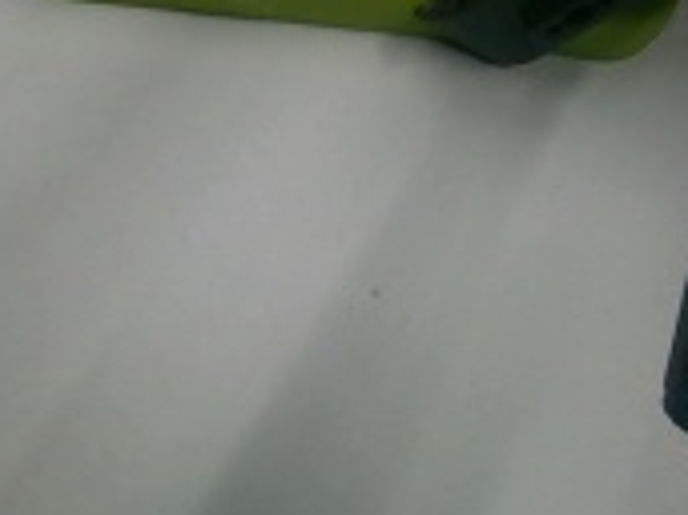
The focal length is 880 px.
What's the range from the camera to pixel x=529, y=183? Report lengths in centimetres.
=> 18.2 centimetres.
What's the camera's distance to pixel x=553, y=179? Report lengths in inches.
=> 7.3 inches.
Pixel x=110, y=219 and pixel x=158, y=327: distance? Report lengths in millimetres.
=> 22 millimetres.
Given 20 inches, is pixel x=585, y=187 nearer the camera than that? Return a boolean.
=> True
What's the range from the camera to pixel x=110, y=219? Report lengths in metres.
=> 0.153 metres.
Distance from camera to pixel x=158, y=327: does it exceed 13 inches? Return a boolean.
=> False
